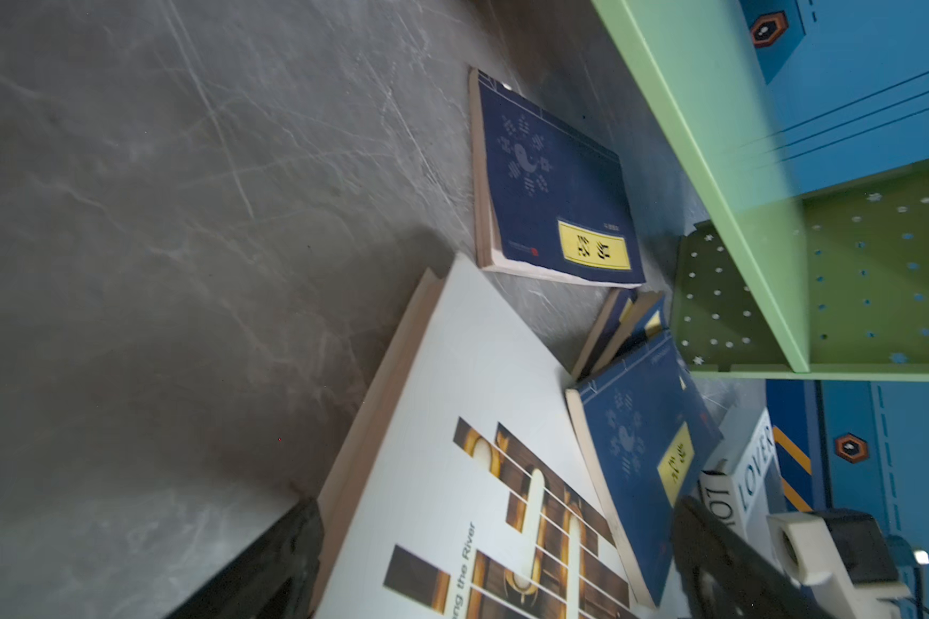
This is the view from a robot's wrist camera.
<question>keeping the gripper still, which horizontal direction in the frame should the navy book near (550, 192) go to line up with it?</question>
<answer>Left.</answer>
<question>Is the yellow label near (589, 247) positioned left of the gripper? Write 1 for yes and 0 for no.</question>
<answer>0</answer>
